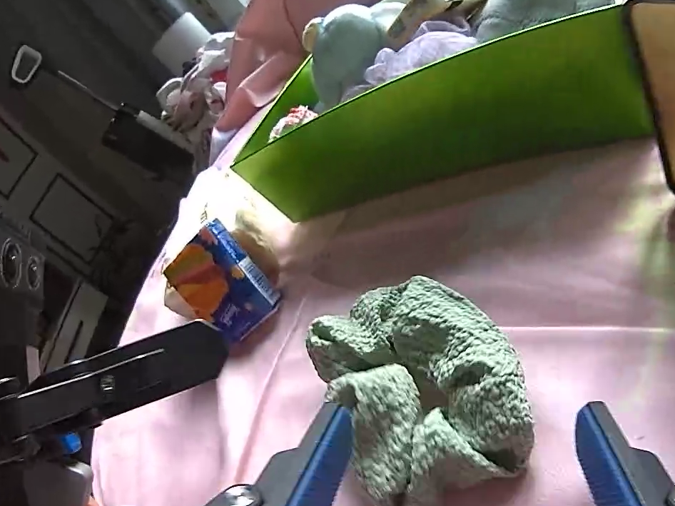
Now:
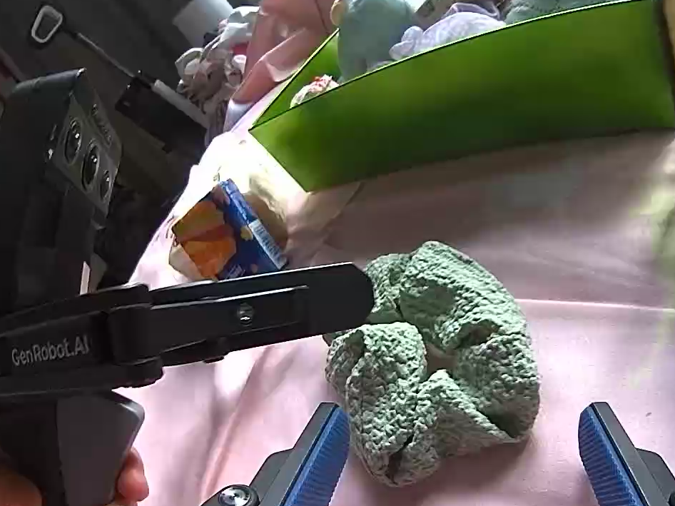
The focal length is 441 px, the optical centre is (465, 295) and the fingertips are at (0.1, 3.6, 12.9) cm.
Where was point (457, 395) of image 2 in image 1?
[452, 437]
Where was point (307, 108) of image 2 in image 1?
[286, 141]
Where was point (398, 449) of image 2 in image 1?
[399, 492]
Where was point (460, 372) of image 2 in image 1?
[455, 411]
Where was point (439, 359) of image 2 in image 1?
[435, 395]
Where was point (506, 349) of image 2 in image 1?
[499, 390]
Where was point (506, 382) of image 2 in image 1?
[501, 423]
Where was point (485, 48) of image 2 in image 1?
[458, 69]
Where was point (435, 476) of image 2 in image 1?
out of view
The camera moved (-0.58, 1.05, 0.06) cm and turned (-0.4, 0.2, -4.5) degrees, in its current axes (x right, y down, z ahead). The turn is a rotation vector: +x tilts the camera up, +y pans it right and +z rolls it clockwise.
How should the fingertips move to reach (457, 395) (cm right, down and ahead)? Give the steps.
Match in image 1: (452, 437)
Lens distortion: too large to triangulate
Depth by eye: about 13.0 cm
Right of the camera = (x - centre x) * depth / focal length = (457 - 465) * 13.0 / 441 = -0.2 cm
Down from the camera = (y - centre y) * depth / focal length = (395 - 295) * 13.0 / 441 = 2.9 cm
Offset = (right, down, depth) - fingertips = (-0.2, 2.9, 13.0) - (0.1, 3.6, 12.9) = (-0.3, -0.7, 0.1) cm
Between the fingers? yes
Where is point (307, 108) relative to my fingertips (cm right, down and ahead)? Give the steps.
Match in image 1: (286, 141)
Lens distortion: too large to triangulate
Depth by eye: about 23.8 cm
Right of the camera: about -9.6 cm
Down from the camera: about -11.4 cm
Offset = (right, down, depth) - fingertips = (-9.6, -11.4, 23.8) - (0.1, 3.6, 12.9) = (-9.7, -15.0, 10.9) cm
Between the fingers? no
